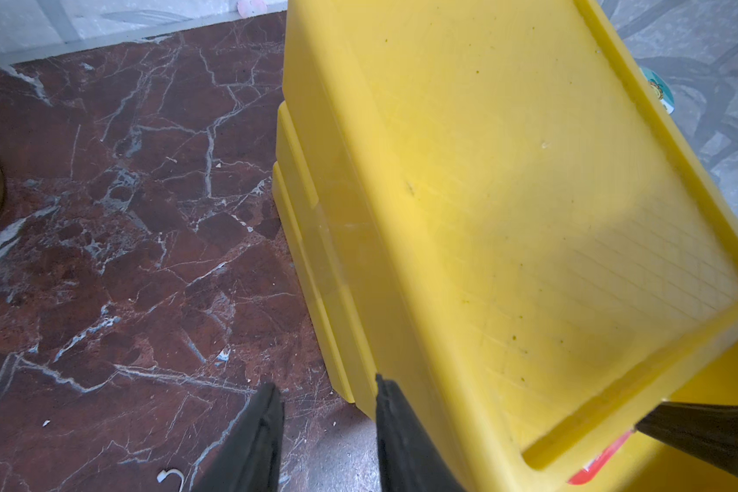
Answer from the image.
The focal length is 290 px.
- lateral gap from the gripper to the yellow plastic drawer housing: Right: 7.6 cm.
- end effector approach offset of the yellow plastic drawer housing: 4.4 cm.
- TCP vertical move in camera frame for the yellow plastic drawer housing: Up.
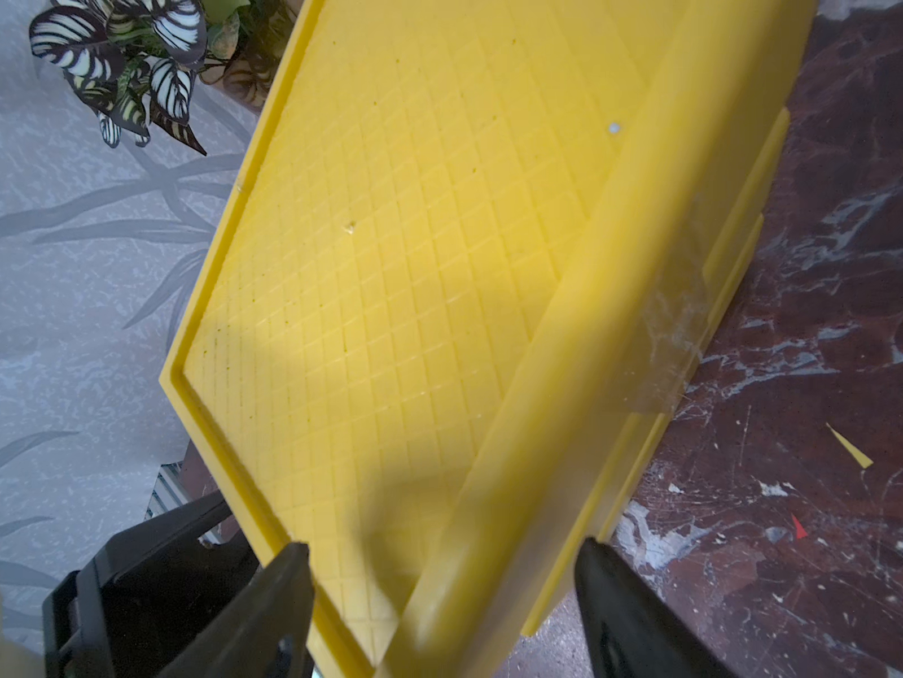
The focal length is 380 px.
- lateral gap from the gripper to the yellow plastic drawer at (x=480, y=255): Right: 0.9 cm.
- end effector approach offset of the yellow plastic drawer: 3.5 cm.
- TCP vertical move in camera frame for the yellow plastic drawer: Up.
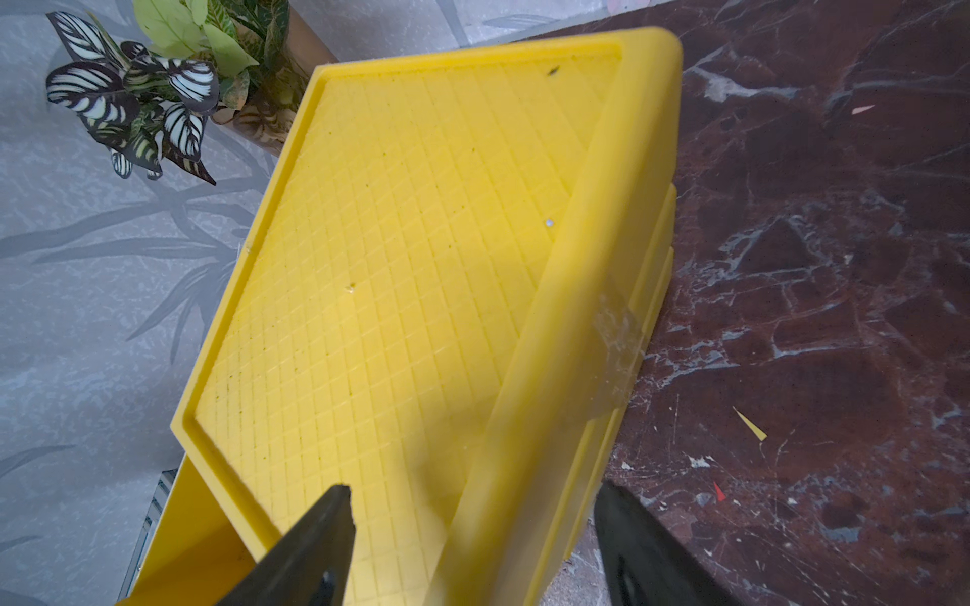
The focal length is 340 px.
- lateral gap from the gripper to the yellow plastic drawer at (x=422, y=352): Left: 1.8 cm.
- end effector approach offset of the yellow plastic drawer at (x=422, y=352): 3.5 cm.
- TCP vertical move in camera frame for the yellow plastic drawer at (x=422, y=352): Up.
